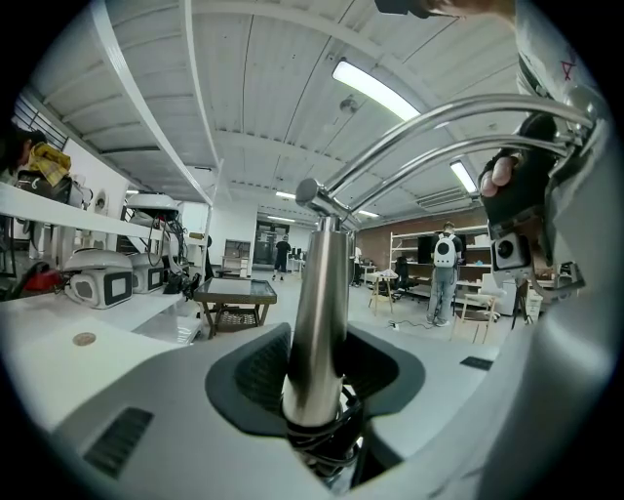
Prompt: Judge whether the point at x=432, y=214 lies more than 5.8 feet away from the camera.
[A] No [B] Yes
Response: B

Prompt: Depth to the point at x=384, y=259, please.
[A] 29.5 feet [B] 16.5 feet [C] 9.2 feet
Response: B

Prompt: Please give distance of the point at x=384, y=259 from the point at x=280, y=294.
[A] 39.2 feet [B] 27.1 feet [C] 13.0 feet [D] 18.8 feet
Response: C

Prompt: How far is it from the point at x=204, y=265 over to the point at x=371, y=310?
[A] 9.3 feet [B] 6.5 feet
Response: A

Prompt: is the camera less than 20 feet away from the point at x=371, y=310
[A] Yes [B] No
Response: A

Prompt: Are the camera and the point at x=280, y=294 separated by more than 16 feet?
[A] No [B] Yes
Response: A

